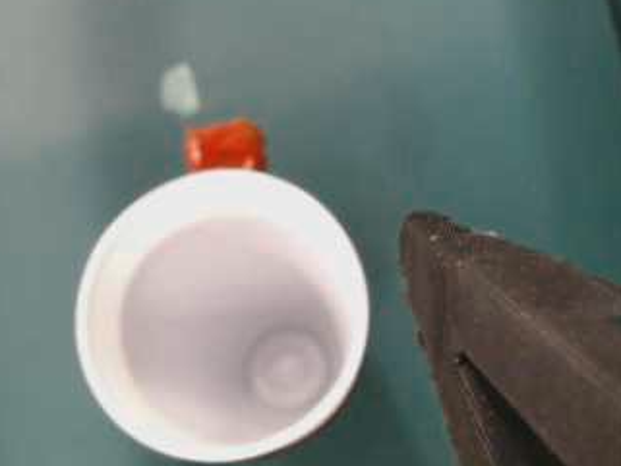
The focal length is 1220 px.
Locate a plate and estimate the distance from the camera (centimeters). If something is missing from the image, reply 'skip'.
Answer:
skip
Tell me the distance from the viewpoint to the spot at pixel 233,223. I need it in centimeters. Just the number.
Answer:
34.7
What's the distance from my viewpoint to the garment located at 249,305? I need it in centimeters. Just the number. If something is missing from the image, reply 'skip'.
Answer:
skip
Give the pixel coordinates of the paper cup. If something is missing from the image, reply 'skip'.
Answer:
225,314
